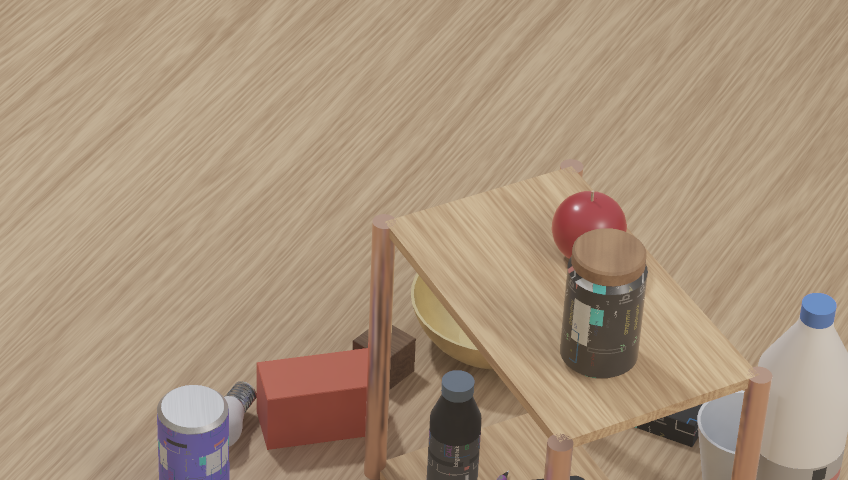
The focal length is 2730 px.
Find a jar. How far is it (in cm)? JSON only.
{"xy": [604, 303], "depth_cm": 222.2}
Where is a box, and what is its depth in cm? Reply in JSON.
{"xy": [312, 398], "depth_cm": 261.7}
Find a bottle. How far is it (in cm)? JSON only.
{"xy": [806, 398], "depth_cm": 238.1}
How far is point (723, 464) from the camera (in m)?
2.567
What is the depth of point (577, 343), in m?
2.259
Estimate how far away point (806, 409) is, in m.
2.386
